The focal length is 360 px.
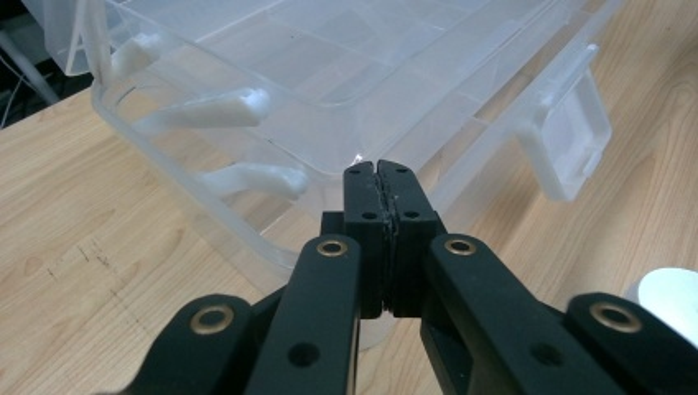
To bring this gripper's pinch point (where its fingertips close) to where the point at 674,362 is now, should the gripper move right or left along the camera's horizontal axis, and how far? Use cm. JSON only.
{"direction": "right", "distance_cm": 3.6}

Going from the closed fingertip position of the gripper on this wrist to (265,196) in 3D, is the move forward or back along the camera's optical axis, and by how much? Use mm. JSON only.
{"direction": "forward", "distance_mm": 151}

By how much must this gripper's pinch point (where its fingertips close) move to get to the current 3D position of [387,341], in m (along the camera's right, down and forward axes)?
(0.011, 0.075, 0.081)

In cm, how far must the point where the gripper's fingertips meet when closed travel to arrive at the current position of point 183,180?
8.0

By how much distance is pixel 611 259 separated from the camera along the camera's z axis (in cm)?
21.5

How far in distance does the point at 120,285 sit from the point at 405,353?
17.9 centimetres

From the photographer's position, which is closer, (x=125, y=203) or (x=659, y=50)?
(x=125, y=203)

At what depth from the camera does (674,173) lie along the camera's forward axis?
0.255 meters

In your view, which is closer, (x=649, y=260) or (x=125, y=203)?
(x=649, y=260)

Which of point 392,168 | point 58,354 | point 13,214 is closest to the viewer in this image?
point 392,168

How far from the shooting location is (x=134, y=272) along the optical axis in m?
0.229

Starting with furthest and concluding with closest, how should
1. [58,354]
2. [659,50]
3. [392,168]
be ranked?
[659,50] → [58,354] → [392,168]

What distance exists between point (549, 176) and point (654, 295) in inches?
2.61

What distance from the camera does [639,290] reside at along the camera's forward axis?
0.477ft

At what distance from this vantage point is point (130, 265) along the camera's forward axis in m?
0.232

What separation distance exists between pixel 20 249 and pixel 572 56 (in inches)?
14.43

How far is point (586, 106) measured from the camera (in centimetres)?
19.9

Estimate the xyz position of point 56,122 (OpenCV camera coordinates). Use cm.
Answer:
(-27.9, -7.2, 33.8)

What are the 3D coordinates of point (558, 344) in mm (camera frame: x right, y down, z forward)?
(30, 21, 50)

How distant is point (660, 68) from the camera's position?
338mm

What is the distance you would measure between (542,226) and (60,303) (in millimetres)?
308

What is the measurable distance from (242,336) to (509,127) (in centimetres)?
15.0

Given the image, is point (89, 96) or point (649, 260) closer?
point (649, 260)

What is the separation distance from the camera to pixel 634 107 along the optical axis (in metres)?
0.304

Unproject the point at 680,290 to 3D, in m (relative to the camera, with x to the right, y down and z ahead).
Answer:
(0.135, 0.038, 0.145)

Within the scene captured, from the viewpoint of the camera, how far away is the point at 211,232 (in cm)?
24.0

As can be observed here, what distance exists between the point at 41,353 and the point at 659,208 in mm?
390
